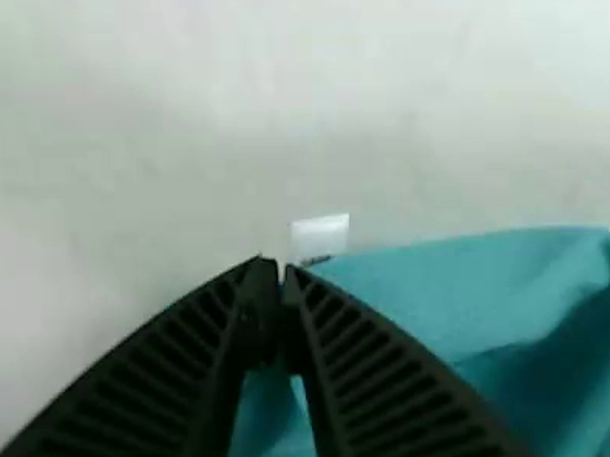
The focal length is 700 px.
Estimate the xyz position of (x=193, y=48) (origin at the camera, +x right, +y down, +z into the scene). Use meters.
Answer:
(-0.029, -0.047, 0.181)

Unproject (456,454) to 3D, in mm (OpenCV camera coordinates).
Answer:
(18, 27, 86)

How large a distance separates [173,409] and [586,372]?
12.0cm

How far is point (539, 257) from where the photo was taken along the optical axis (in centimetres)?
17.1

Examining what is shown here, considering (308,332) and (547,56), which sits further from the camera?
(547,56)

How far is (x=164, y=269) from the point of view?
19.9cm

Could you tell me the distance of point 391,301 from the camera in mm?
166

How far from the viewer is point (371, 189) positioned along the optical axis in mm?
192

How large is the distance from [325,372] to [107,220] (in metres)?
0.11

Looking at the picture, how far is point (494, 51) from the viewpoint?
182mm

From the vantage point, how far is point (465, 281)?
16.9 cm

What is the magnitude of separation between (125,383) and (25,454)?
0.67 inches

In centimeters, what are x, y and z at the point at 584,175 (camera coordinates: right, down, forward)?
(7.7, -1.5, 19.1)

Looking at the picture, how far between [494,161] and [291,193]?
0.06m

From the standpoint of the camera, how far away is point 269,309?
128 millimetres

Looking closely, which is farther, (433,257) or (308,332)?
(433,257)

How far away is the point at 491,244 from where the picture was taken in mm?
171

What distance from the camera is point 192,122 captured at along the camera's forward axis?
187 millimetres

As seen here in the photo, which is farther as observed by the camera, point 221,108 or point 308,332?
point 221,108

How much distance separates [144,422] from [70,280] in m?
0.12

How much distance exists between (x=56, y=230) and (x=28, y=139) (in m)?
0.03
